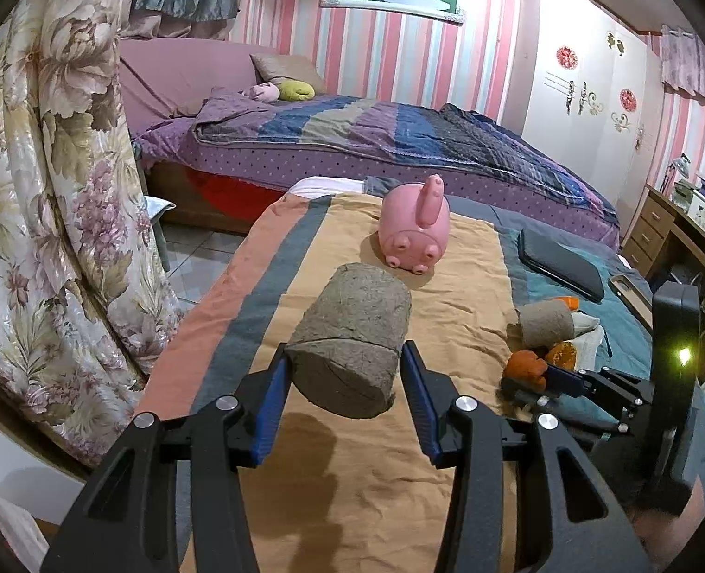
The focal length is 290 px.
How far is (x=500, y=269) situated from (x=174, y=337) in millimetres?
342

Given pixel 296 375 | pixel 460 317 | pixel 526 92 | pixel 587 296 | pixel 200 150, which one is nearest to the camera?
pixel 296 375

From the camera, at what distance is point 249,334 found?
200 millimetres

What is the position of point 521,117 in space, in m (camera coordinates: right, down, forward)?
(1.389, -1.364, 1.733)

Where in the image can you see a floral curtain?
(58, 216)

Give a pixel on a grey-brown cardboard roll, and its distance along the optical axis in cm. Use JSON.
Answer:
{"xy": [350, 341], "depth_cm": 10.0}

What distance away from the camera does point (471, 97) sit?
2.089 meters

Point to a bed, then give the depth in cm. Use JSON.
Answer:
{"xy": [392, 137], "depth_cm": 83.9}

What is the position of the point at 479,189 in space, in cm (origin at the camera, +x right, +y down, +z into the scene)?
(40.4, -30.4, 80.9)

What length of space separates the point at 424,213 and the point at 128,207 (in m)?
0.347

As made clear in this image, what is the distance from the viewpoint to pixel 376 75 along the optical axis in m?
2.140

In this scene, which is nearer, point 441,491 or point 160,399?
point 441,491

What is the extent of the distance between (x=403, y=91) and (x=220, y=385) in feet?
9.284

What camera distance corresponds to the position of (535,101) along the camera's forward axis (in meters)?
1.514

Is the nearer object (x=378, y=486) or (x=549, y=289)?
(x=378, y=486)

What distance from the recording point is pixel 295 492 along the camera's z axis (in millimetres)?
124

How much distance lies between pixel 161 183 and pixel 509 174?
1374mm

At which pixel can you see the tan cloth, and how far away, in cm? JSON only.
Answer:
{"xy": [392, 448], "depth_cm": 15.0}

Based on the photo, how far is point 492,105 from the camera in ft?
6.849

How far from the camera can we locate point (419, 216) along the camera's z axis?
25.1cm

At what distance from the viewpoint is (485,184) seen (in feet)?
2.616
